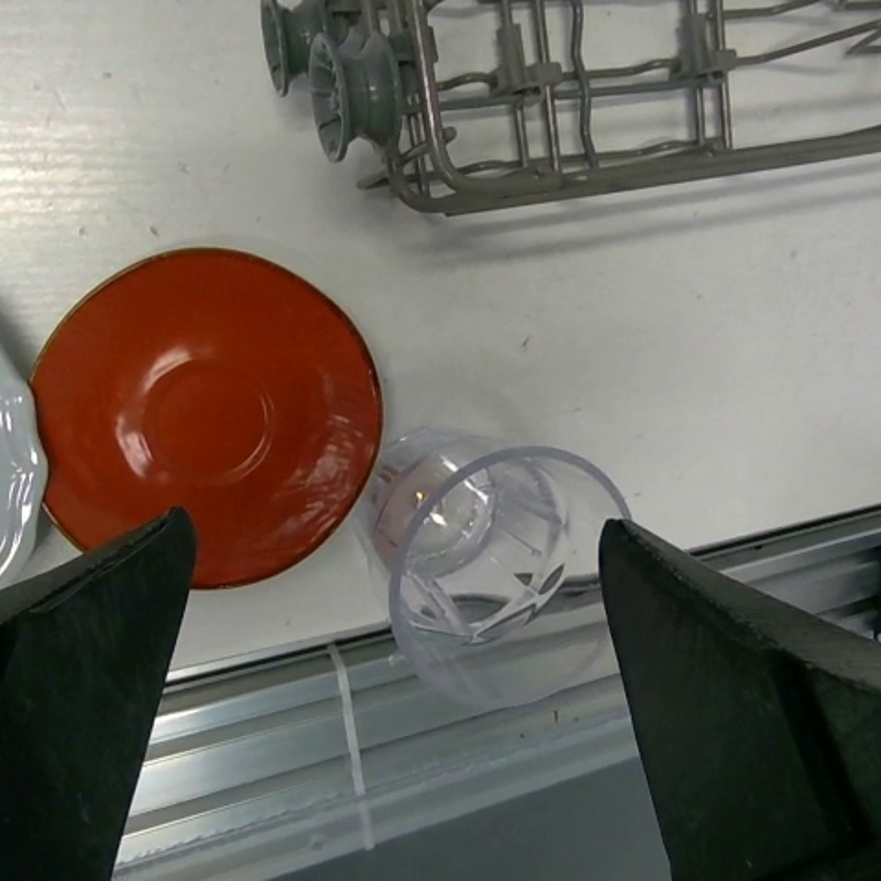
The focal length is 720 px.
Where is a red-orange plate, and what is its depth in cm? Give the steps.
Pixel: (206, 432)
Edge pixels: (37, 358), (369, 472)
Size in pixels = √((369 − 37)² + (472 − 358)²) = 351 px
True size ≈ 11.8 cm
Distance = focal length × true size / size in pixels = 720 × 11.8 / 351 = 24.2 cm
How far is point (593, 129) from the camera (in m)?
0.293
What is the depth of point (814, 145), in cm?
32.1
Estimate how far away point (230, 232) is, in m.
0.256
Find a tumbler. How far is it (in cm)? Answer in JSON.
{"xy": [489, 558], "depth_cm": 31.6}
